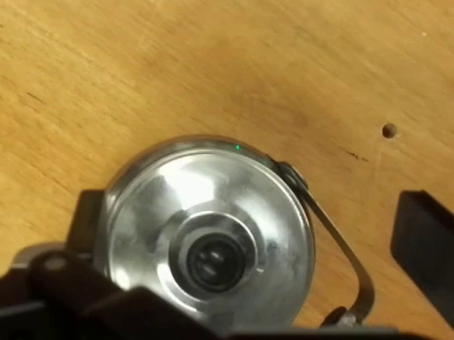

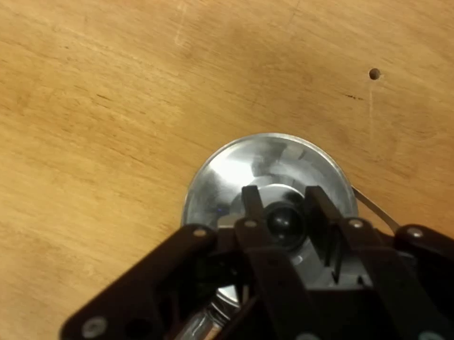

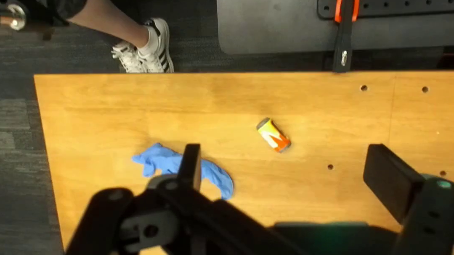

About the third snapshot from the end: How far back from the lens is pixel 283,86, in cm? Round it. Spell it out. thirty-three centimetres
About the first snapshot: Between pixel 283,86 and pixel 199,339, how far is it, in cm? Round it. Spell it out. twenty-six centimetres
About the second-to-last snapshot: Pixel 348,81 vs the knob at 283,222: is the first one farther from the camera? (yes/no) yes
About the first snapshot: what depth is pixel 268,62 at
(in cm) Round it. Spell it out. thirty-three centimetres
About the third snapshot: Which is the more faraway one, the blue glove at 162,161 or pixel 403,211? the blue glove at 162,161
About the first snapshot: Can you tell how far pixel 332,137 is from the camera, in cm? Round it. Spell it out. thirty-four centimetres
